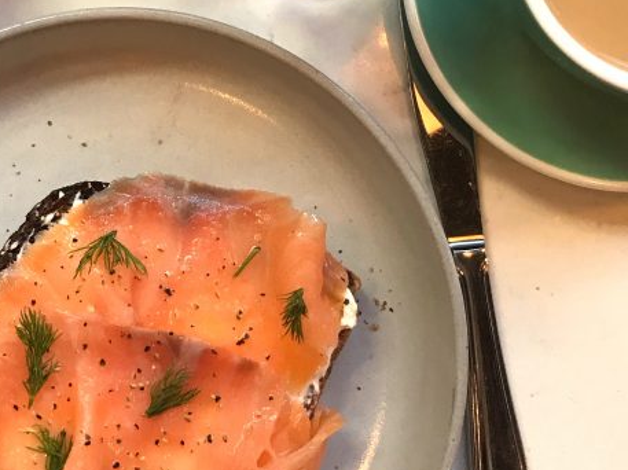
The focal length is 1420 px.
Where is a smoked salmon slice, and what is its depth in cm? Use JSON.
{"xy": [151, 366], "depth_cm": 46.1}
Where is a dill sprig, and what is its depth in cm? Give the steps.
Position in the image: (37, 349)
Edge pixels: (29, 307), (30, 406)
Size in the image = √((30 - 29)² + (406 - 307)²) = 99 px
Real size ≈ 3.2 cm
Depth = focal length × real size / size in the image = 1420 × 3.2 / 99 = 45.9 cm
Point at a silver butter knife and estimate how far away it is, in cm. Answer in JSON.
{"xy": [484, 348], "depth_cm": 47.1}
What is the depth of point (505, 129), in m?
0.468
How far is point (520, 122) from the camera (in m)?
0.469
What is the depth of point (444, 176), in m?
0.480
